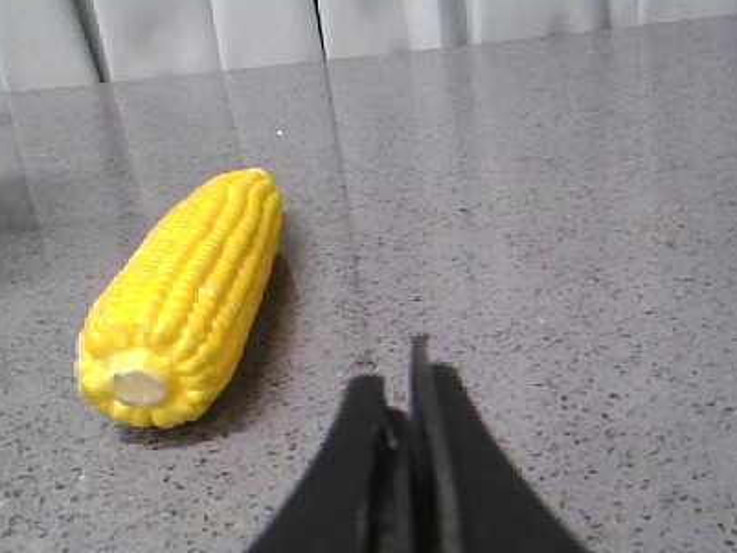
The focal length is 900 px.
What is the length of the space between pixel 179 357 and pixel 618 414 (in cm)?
13.6

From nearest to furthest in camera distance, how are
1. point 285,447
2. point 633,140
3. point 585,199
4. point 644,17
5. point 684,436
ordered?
point 684,436 < point 285,447 < point 585,199 < point 633,140 < point 644,17

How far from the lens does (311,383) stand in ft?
1.049

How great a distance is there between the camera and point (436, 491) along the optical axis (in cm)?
8.7

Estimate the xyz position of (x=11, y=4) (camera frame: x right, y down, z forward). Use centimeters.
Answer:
(-30.1, -23.0, 75.8)

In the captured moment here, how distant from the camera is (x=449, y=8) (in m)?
0.750

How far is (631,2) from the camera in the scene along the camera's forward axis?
0.740 meters

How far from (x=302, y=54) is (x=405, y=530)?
0.710m

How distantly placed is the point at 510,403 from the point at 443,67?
458 mm

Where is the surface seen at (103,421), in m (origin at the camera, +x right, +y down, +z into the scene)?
(-0.090, 0.049, 0.316)

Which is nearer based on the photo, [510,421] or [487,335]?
[510,421]

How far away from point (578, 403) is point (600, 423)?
1.2 cm

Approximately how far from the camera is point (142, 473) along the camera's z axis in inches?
11.34

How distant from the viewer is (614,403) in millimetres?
286

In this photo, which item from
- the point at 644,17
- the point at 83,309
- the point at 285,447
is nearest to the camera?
the point at 285,447

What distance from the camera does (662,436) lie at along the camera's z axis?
269 millimetres

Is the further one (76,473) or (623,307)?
(623,307)

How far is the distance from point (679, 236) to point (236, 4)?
19.37 inches

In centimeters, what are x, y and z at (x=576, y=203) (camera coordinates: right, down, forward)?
(9.9, -3.5, 43.0)

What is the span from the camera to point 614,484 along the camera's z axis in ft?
0.834

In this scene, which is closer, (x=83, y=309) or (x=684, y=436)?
(x=684, y=436)

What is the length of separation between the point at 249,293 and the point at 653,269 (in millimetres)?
161

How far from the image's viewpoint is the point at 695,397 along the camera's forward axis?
28.3 cm
